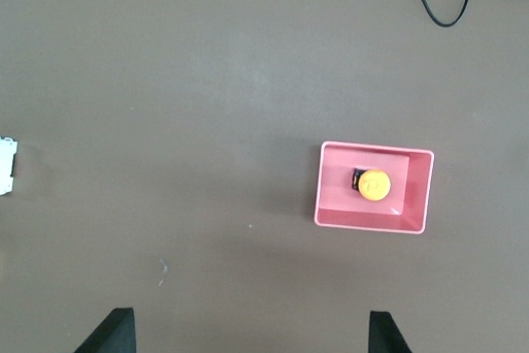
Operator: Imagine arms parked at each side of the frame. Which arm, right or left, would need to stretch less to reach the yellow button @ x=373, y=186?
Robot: right
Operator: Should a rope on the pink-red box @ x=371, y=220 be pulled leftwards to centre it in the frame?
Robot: yes
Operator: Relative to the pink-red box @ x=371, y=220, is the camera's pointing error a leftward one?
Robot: yes
